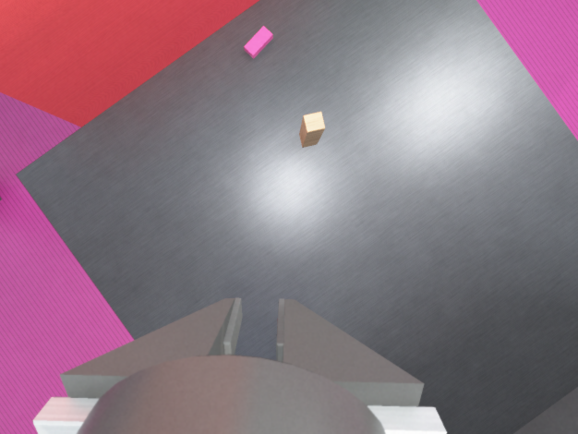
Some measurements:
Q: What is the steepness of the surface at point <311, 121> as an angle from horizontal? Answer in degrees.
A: 0°
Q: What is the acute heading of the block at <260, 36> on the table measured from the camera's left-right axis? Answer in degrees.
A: 47°
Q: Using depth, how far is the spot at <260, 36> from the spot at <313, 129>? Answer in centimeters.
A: 22 cm
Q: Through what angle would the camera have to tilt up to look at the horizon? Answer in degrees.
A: 88°
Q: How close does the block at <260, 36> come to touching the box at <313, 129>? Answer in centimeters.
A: 16 cm
